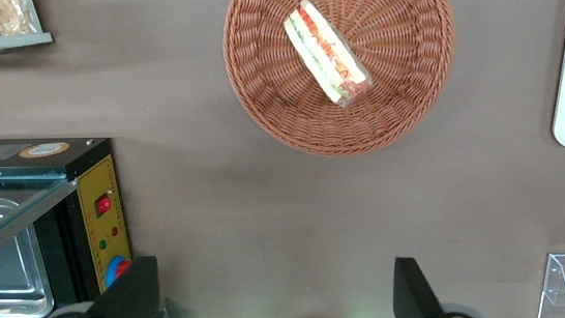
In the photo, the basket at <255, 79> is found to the left of the gripper.
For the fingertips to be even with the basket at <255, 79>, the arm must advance 40.8 cm.
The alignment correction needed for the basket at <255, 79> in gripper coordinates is 6.0 cm to the left and 6.3 cm up.
